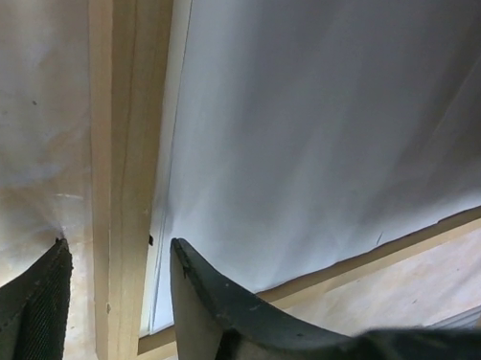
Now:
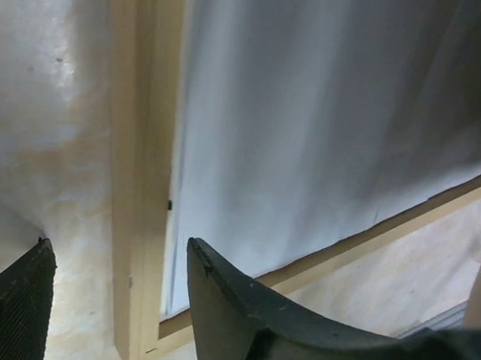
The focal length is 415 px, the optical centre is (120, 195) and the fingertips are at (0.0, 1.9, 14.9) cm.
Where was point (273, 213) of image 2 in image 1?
[265, 239]
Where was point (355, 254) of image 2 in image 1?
[354, 274]
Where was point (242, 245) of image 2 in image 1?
[229, 269]
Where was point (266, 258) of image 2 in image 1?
[256, 280]
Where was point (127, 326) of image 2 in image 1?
[106, 342]
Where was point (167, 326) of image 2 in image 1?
[147, 342]
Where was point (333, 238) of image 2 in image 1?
[331, 261]
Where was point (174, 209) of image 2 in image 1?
[158, 240]
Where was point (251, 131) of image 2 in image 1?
[244, 161]
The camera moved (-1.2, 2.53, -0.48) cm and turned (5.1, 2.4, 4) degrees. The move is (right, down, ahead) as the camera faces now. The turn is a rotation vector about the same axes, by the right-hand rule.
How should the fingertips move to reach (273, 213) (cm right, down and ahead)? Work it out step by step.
In image 1: (265, 239)
Lens distortion: small
Without the rotation = (265, 239) rotated by (-5.1, -2.4, -4) degrees = (251, 266)
Parallax in y = 266 - 213 = 53 px
Pixels from centre = 266 - 195 = 71 px
Depth = (focal length * move down - pixels from centre * move ahead) / parallax = (415 * 2.53 - 71 * (-0.48)) / 53 = (1049.95 - (-34.08)) / 53 = 1084.03 / 53 = 20.5 cm
Right of the camera = (x - centre x) * depth / focal length = (273 - 120) * 20.5 / 415 = 7.6 cm
Down from the camera = (y - centre y) * depth / focal length = (213 - 195) * 20.5 / 415 = 0.9 cm
From the fingertips = (right, down, depth) - fingertips = (7.6, 0.9, 20.5) - (0.0, 1.9, 14.9) = (7.6, -1.0, 5.6) cm
Between the fingers? no
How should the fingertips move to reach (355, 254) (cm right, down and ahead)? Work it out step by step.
In image 1: (354, 274)
Lens distortion: small
Without the rotation = (354, 274) rotated by (-5.1, -2.4, -4) degrees = (342, 295)
Parallax in y = 295 - 254 = 41 px
Pixels from centre = 295 - 195 = 100 px
Depth = (focal length * move down - pixels from centre * move ahead) / parallax = (415 * 2.53 - 100 * (-0.48)) / 41 = (1049.95 - (-48)) / 41 = 1097.95 / 41 = 26.8 cm
Right of the camera = (x - centre x) * depth / focal length = (355 - 120) * 26.8 / 415 = 15.2 cm
Down from the camera = (y - centre y) * depth / focal length = (254 - 195) * 26.8 / 415 = 3.8 cm
From the fingertips = (right, down, depth) - fingertips = (15.2, 3.8, 26.8) - (0.0, 1.9, 14.9) = (15.2, 1.9, 11.9) cm
Between the fingers? no
